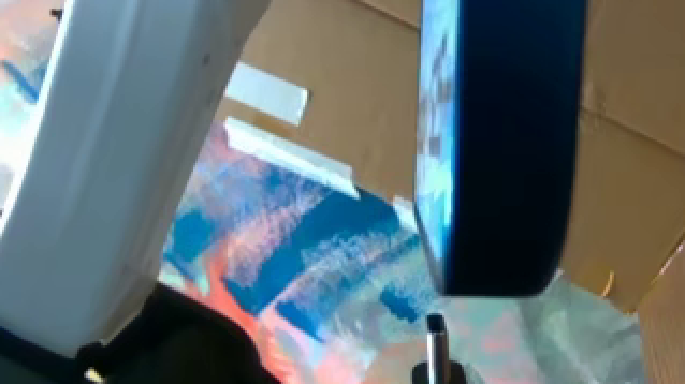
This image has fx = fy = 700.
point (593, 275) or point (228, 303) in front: point (593, 275)
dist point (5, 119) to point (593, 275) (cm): 86
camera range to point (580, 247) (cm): 86
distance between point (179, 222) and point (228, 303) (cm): 15
